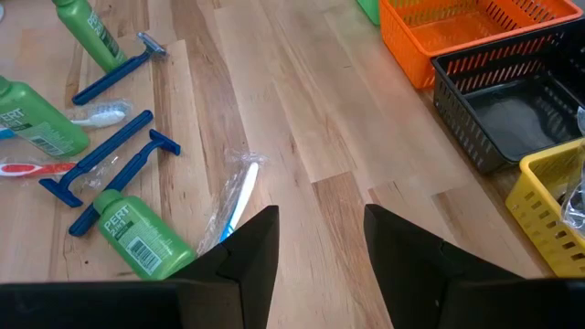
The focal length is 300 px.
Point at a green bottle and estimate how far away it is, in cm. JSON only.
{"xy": [29, 115], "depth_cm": 24.6}
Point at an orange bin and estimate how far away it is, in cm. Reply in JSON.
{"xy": [431, 27], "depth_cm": 34.7}
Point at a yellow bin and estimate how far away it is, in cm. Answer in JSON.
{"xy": [547, 167], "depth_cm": 20.8}
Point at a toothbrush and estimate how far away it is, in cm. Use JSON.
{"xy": [249, 184], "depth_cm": 25.6}
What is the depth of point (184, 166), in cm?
28.1
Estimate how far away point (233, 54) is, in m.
0.357
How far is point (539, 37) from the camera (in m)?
0.262
